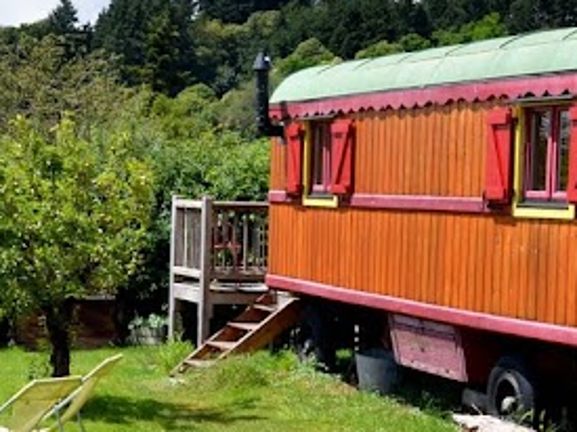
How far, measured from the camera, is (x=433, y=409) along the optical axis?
13673 mm

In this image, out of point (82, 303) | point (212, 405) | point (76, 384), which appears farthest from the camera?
point (82, 303)

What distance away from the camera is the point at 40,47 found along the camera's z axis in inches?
1646

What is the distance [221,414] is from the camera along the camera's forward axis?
13401mm

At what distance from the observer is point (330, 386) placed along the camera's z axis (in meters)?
15.3

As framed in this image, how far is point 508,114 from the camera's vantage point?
11.9 metres

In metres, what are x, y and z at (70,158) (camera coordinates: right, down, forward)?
(-1.58, -0.42, 13.02)

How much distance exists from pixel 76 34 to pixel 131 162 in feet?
168

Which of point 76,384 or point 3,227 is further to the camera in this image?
point 3,227

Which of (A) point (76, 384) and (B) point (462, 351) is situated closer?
(A) point (76, 384)

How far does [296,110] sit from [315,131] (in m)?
0.32

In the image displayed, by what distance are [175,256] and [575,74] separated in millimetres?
7872

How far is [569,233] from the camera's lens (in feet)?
36.1

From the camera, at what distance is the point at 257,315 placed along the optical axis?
17.1 metres

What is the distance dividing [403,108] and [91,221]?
257 centimetres

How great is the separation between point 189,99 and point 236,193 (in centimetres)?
3523

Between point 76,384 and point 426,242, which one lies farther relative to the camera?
point 426,242

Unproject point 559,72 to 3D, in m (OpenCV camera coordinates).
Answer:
(1.72, -0.91, 11.25)

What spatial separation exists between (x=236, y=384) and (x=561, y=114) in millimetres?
4771

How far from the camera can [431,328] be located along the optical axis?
44.0ft

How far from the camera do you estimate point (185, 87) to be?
210ft

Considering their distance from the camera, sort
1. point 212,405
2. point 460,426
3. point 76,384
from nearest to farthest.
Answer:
point 76,384, point 460,426, point 212,405

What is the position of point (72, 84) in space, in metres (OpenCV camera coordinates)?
(-4.85, -2.95, 40.31)
